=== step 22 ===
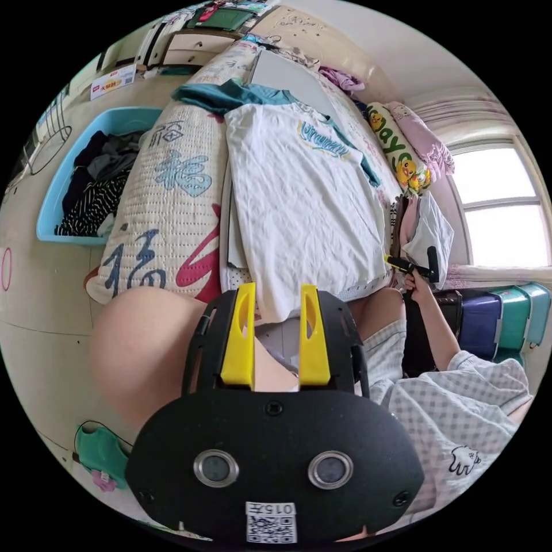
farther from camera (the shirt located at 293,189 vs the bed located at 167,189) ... The shirt
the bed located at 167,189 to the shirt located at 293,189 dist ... 20.8 centimetres
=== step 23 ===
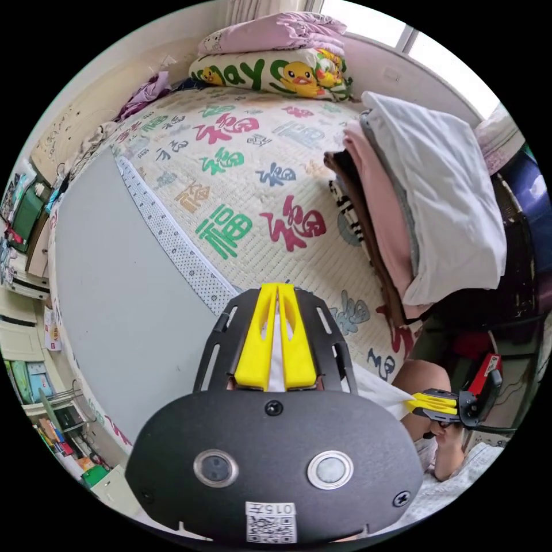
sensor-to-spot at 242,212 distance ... 30.5 centimetres
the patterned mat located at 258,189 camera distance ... 31.7 centimetres
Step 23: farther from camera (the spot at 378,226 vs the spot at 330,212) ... The spot at 330,212
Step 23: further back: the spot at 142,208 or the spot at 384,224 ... The spot at 142,208
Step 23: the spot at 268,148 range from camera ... 34.8 centimetres
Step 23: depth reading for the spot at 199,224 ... 29.5 centimetres
